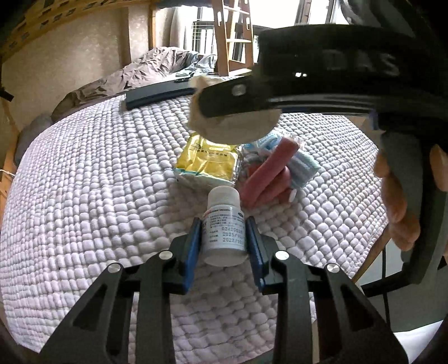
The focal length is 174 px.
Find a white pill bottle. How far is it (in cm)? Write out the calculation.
Position in the image: (224, 224)
Endpoints: (202, 228), (245, 225)
Size in the image = sqrt((245 - 202)**2 + (228 - 225)**2) = 43 px
True size ~ 2.5 cm
Distance = focal length * true size / size in the image = 174 * 2.5 / 43 = 10.1 cm
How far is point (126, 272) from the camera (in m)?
0.06
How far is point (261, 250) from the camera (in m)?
0.07
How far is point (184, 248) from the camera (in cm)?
7.8
